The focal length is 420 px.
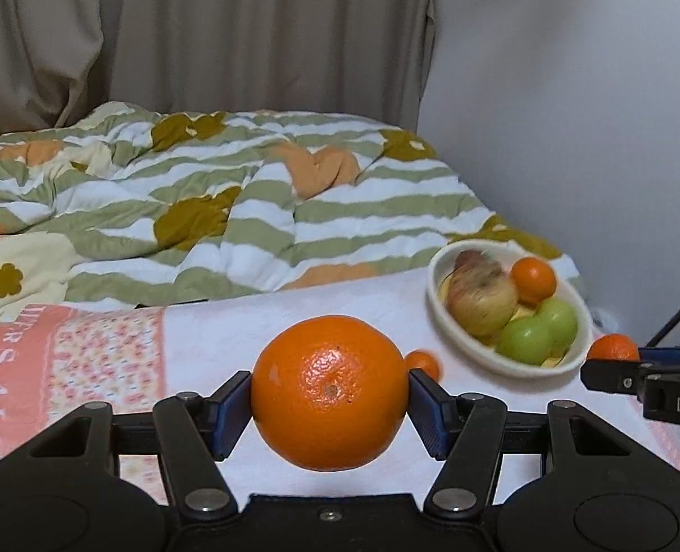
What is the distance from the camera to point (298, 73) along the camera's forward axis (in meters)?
1.354

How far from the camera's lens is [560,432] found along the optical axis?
0.267 ft

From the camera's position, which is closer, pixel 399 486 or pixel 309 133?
pixel 399 486

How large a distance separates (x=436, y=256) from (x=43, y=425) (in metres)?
0.417

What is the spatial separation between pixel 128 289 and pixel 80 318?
0.275 m

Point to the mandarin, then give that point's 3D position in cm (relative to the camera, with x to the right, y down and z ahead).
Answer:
(612,348), at (15.3, 4.0, 19.8)

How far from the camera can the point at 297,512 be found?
60mm

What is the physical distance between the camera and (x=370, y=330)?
14.3 cm

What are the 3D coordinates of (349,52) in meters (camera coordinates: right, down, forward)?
(0.039, -0.809, 1.368)

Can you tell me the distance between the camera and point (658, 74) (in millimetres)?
599

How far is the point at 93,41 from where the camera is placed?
901mm

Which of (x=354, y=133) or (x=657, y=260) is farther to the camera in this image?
(x=354, y=133)

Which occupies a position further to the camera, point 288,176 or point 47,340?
point 288,176

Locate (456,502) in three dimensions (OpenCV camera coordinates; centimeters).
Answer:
(2.0, 3.7, 6.1)

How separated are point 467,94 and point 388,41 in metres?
0.390

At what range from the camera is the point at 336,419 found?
0.123 meters

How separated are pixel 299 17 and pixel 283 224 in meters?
0.865

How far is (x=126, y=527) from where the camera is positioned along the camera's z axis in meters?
0.049
